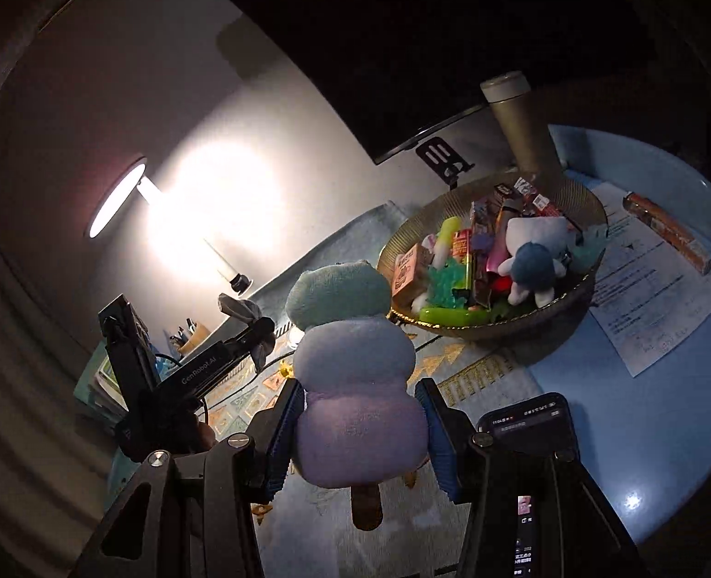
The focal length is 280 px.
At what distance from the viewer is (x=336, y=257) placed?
0.514 metres

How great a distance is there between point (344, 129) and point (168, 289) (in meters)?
0.538

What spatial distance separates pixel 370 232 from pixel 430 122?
22.1cm

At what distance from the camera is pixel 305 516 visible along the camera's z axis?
222mm

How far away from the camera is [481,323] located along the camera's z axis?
8.64 inches

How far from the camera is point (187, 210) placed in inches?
19.84

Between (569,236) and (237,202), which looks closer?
(569,236)

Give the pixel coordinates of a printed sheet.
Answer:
[652,291]

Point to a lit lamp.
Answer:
(117,199)

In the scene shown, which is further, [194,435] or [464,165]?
[464,165]

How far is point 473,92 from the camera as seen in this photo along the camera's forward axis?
329 mm

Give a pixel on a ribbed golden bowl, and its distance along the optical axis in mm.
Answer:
[579,291], 160 mm

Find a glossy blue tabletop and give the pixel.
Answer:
(652, 401)

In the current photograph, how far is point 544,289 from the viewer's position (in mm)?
185

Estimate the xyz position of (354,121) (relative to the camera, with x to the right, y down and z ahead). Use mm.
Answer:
(-1, -243, 359)

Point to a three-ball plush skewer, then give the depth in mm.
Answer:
(354, 364), 105 mm

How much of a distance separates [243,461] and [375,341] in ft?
0.217

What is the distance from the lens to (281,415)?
8.9 cm

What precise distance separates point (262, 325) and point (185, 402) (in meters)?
0.107

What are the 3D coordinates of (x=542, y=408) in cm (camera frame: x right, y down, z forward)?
(14.2, 8.7, 16.6)

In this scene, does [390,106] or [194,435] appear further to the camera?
[390,106]

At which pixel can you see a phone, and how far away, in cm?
(533, 428), 16.0 cm

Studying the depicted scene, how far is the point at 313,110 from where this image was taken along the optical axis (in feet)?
1.433
